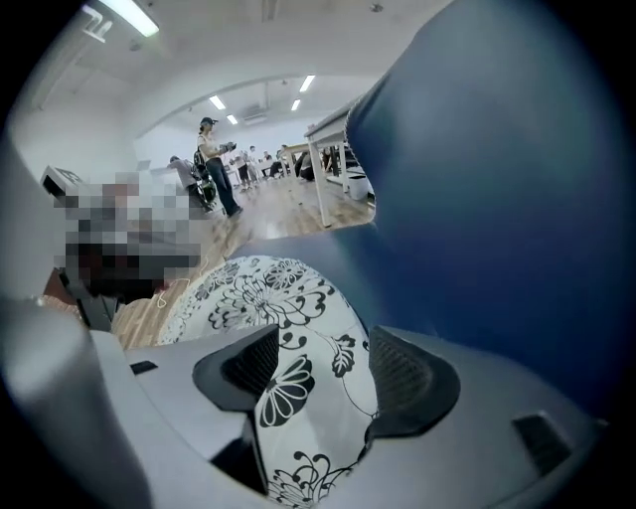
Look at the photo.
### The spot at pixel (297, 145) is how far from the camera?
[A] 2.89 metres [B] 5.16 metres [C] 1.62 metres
C

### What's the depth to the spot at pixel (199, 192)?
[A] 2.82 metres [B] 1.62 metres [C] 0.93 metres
A

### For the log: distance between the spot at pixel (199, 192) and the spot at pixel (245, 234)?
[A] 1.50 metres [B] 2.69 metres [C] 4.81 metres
B

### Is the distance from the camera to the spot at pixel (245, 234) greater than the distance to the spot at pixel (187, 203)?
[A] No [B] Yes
A

